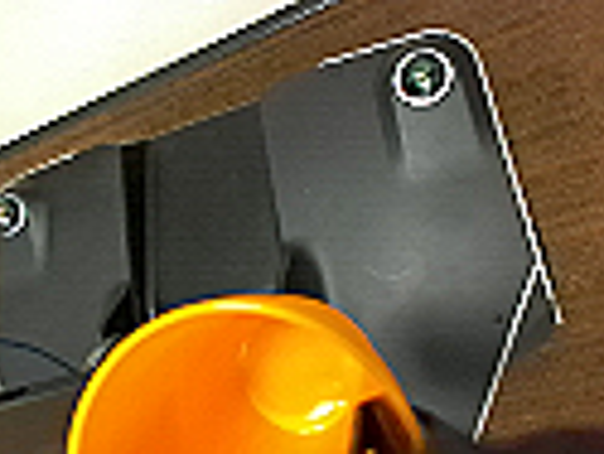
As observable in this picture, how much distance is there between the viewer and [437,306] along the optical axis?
0.39m

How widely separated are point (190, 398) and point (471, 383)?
0.942ft

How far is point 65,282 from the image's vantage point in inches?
21.55

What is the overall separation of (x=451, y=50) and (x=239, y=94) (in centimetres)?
37.3

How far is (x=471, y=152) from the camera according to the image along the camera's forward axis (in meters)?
0.40

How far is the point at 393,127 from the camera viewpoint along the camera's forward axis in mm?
426

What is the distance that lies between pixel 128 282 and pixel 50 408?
0.926 feet

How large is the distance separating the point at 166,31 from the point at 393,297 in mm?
591

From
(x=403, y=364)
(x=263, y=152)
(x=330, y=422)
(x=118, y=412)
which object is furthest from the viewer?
(x=263, y=152)

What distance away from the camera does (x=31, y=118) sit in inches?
35.24

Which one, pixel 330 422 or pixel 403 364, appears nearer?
pixel 330 422

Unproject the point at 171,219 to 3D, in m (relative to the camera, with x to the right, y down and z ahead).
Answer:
(-0.161, -0.009, 0.548)

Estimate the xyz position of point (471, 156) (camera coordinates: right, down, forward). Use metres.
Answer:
(0.156, -0.065, 0.396)

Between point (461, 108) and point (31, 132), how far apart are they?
90.1cm

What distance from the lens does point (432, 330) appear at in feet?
1.26

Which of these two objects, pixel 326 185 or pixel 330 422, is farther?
pixel 326 185

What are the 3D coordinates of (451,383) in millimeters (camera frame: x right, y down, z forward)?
(128, 135, 368)

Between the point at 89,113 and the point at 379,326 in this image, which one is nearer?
the point at 379,326

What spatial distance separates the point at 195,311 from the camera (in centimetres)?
12.0

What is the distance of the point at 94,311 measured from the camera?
1.717 ft

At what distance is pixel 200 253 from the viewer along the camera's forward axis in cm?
52.0

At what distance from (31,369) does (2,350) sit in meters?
0.06

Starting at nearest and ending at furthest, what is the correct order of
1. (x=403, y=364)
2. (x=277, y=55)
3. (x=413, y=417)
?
(x=413, y=417), (x=403, y=364), (x=277, y=55)
